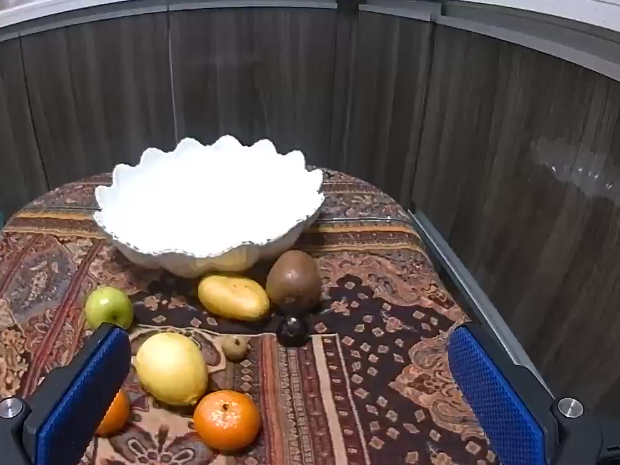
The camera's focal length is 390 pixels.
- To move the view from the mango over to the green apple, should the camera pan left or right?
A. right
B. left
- B
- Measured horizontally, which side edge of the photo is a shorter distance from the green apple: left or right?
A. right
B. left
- B
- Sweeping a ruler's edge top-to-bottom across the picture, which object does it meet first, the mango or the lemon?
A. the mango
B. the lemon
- A
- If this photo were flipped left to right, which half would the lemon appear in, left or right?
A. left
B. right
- B
